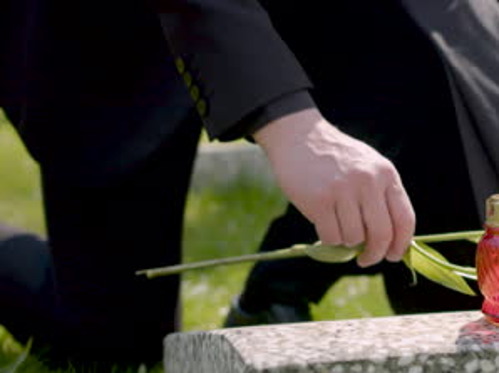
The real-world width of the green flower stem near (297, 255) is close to 1 centimeter.
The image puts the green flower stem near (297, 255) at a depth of 131 centimeters.
